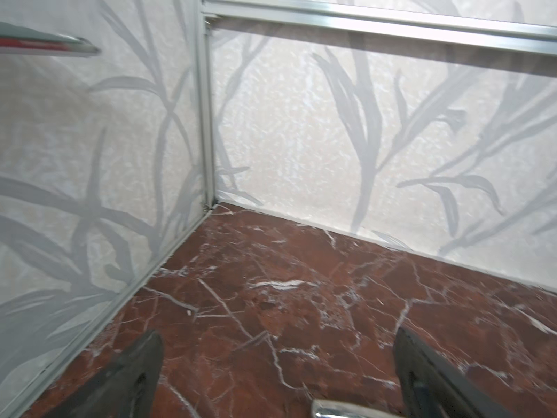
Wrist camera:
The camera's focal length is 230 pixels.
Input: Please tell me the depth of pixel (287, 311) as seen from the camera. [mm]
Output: Depth: 386 mm.
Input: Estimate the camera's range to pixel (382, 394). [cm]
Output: That's 30.4 cm.
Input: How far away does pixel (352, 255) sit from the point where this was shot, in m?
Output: About 0.509 m.
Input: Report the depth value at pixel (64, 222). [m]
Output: Roughly 0.316 m from the viewpoint.
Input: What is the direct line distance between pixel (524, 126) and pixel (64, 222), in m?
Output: approx 0.744 m
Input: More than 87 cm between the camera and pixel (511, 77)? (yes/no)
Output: no
